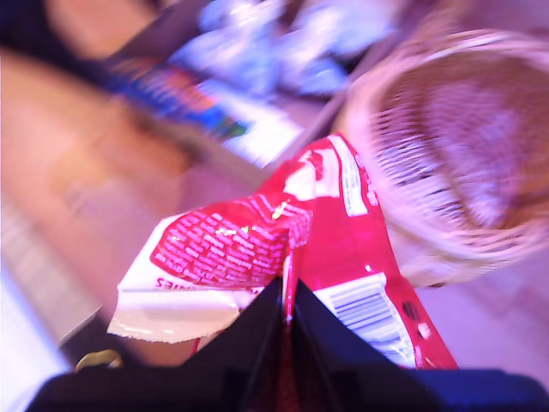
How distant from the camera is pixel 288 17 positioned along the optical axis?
0.42 m

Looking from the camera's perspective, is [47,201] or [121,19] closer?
[47,201]

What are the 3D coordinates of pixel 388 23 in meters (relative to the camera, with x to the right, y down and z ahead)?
(0.106, -0.181, 0.383)

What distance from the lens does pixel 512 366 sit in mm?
327

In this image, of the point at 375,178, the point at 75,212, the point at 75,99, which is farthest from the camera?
the point at 75,99

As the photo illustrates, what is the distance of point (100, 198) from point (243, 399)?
346mm

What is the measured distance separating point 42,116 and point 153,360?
0.28 meters

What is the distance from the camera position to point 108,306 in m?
0.33

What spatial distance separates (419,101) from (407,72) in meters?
0.06

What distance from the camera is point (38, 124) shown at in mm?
399

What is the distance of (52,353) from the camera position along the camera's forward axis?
0.31m

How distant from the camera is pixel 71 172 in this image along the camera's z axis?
37.9 cm

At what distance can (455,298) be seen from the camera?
13.72 inches

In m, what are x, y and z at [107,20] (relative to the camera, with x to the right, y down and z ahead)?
(-0.204, -0.222, 0.461)

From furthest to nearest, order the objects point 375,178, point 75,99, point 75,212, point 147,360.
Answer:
point 75,99
point 75,212
point 147,360
point 375,178

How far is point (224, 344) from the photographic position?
0.283 feet

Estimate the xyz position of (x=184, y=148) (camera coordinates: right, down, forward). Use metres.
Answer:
(-0.095, -0.059, 0.387)

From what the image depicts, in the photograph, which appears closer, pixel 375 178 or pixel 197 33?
pixel 375 178

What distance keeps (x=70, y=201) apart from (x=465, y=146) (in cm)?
39.1

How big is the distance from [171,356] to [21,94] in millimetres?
319

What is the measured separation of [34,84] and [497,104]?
47.0 centimetres

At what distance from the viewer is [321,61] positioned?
38.9 cm
